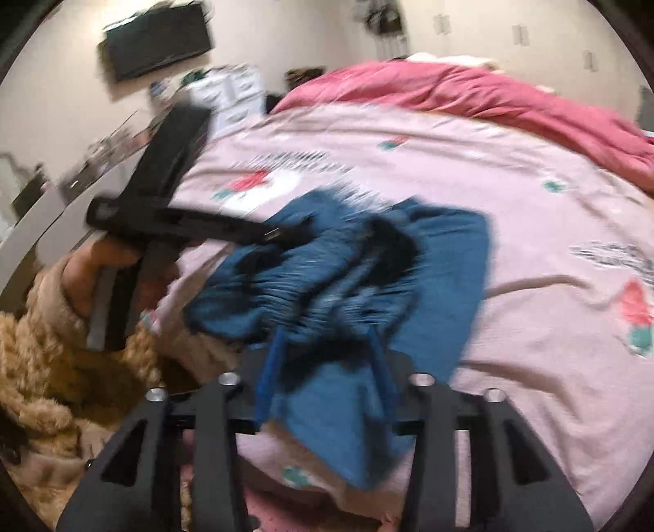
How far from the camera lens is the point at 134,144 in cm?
106.2

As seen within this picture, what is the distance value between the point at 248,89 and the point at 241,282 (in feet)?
5.738

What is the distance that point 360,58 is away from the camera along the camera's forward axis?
2.498 metres

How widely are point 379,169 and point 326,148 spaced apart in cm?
13.9

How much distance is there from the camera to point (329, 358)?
158mm

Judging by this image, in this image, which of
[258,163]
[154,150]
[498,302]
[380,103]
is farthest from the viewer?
[380,103]

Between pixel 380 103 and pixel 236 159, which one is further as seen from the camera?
pixel 380 103

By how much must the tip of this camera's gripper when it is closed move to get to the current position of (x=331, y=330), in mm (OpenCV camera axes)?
(3, 2, 24)

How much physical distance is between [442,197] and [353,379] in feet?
0.814

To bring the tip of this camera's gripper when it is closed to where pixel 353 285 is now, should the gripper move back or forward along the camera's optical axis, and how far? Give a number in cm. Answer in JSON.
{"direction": "forward", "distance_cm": 3.7}

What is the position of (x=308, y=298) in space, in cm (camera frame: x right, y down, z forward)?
(-1.0, 1.8, 15.8)

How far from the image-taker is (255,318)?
15.9 cm

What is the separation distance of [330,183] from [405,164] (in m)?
0.126

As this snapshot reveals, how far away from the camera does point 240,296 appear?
6.80 inches

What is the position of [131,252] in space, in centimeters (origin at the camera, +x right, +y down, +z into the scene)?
(-13.6, -1.2, 13.7)

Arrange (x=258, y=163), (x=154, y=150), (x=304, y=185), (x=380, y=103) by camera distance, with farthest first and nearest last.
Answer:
(x=380, y=103), (x=258, y=163), (x=304, y=185), (x=154, y=150)

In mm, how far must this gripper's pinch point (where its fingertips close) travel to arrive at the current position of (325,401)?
46

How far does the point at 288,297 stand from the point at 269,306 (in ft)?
0.047

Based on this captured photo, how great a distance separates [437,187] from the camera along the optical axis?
0.300m

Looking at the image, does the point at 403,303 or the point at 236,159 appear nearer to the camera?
the point at 403,303

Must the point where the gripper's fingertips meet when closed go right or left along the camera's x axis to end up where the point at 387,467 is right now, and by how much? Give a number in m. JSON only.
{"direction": "right", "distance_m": 0.033}

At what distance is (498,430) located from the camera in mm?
48

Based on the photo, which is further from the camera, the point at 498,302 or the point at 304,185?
the point at 304,185

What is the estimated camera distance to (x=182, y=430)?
0.202 feet

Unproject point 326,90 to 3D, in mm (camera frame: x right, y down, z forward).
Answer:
(5, -697, 800)

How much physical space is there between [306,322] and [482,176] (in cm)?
33.6

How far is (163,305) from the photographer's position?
0.257 m
